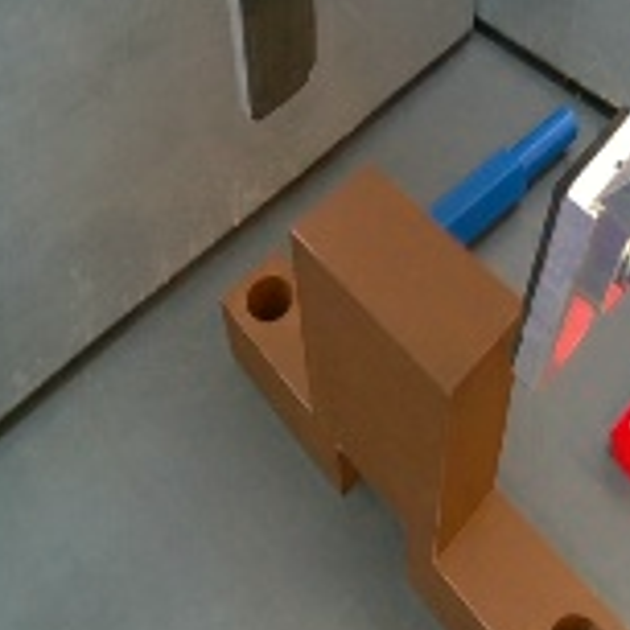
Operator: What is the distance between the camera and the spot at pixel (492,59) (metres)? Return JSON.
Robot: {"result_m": 0.378}
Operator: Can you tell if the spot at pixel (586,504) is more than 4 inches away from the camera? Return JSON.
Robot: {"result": true}
